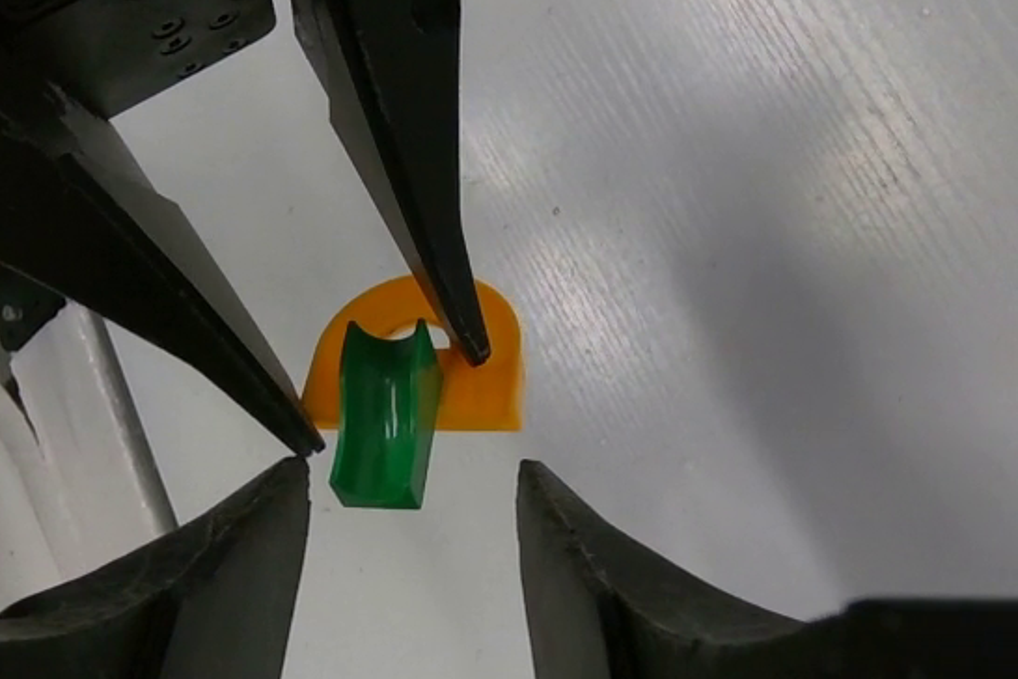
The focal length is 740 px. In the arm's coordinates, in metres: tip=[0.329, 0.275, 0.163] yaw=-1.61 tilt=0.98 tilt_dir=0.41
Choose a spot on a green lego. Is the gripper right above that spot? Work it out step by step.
Green lego: at (386, 422)
Going straight down, the gripper lands at: (410, 475)
Offset right in the picture ≈ 0.004 m
Offset up in the picture ≈ 0.012 m
Picture right, in the arm's axes = (cos(yaw), sin(yaw)) = (cos(-1.61), sin(-1.61)) = (-0.039, -0.999)
Picture up, in the arm's axes = (-sin(yaw), cos(yaw)) = (0.999, -0.039)
Move = offset right × picture right + offset up × picture up = 0.004 × (-0.039, -0.999) + 0.012 × (0.999, -0.039) = (0.012, -0.004) m
Target = tip + move = (0.329, 0.275) + (0.012, -0.004) = (0.341, 0.271) m
Distance to move = √(0.012² + (-0.004)²) = 0.013 m
Lined up (within 0.02 m)? 0.013 < 0.02, so yes
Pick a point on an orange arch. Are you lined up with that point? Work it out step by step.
Orange arch: at (487, 387)
Going straight down, the gripper lands at: (410, 475)
Offset right in the picture ≈ 0.011 m
Offset up in the picture ≈ 0.018 m
Picture right, in the arm's axes = (cos(yaw), sin(yaw)) = (cos(-1.61), sin(-1.61)) = (-0.039, -0.999)
Picture up, in the arm's axes = (-sin(yaw), cos(yaw)) = (0.999, -0.039)
Move = offset right × picture right + offset up × picture up = 0.011 × (-0.039, -0.999) + 0.018 × (0.999, -0.039) = (0.018, -0.012) m
Target = tip + move = (0.329, 0.275) + (0.018, -0.012) = (0.347, 0.263) m
Distance to move = √(0.018² + (-0.012)²) = 0.022 m
Lined up (within 0.02 m)? 0.022 ≥ 0.02, so no
